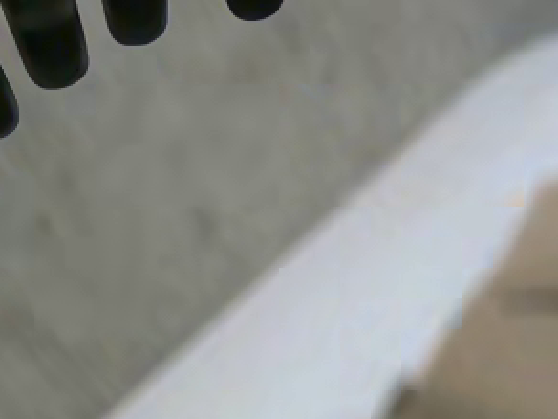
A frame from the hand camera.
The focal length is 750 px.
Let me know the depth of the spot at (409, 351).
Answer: Approximately 40 cm.
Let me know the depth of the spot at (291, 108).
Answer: Approximately 72 cm.
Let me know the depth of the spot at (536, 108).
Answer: Approximately 65 cm.
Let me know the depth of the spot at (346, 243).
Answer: Approximately 62 cm.
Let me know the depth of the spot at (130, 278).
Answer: Approximately 61 cm.
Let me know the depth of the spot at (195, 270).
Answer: Approximately 64 cm.
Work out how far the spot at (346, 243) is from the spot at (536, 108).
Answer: Approximately 20 cm.
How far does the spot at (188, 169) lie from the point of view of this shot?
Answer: Approximately 65 cm.
